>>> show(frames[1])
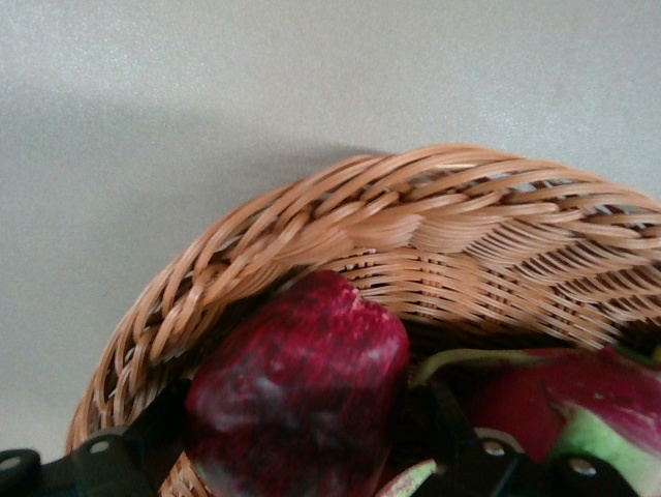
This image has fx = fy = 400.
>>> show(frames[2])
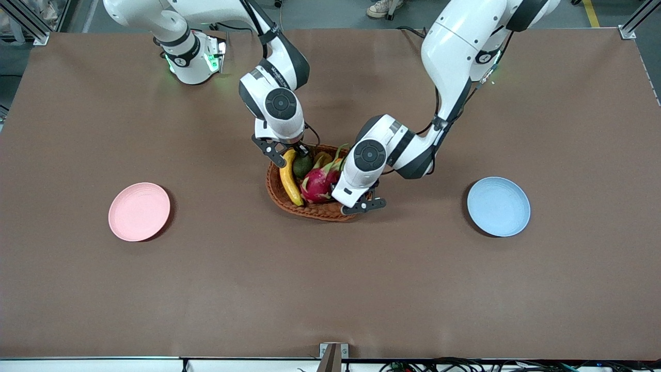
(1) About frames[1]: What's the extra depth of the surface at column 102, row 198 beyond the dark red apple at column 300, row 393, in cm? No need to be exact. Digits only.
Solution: 5
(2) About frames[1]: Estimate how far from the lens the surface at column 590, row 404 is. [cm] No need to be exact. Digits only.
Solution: 12
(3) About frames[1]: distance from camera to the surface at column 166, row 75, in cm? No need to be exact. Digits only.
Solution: 16
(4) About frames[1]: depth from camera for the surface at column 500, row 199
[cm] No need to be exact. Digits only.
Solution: 12
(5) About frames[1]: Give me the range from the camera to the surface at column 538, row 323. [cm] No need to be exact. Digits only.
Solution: 17
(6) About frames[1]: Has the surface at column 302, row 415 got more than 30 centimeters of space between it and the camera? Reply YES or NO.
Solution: NO.
